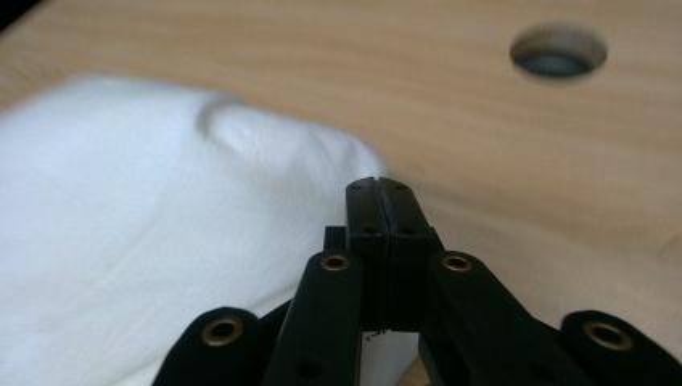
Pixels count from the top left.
The distance between the lens and point (x=174, y=60) is 29.6cm.
From the camera's viewpoint, the closer of point (x=390, y=314) and point (x=131, y=322) is point (x=390, y=314).
The camera is separated from point (x=415, y=29) by 24.6cm.
A straight line from point (x=620, y=216) to point (x=174, y=60) would be 32.4cm long.
